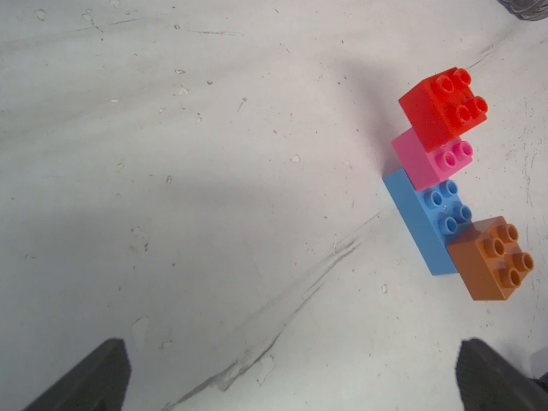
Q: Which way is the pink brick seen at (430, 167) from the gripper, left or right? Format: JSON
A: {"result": "right"}
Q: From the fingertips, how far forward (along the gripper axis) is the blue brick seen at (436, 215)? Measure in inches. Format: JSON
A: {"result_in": 3.9}
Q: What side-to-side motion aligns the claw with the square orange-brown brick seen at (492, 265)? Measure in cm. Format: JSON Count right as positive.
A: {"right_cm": 10.2}
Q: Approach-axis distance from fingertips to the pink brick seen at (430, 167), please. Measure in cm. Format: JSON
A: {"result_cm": 9.8}
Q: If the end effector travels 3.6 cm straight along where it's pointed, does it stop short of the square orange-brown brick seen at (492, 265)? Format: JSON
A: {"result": true}
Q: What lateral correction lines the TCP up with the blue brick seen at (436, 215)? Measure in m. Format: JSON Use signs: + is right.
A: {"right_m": 0.081}
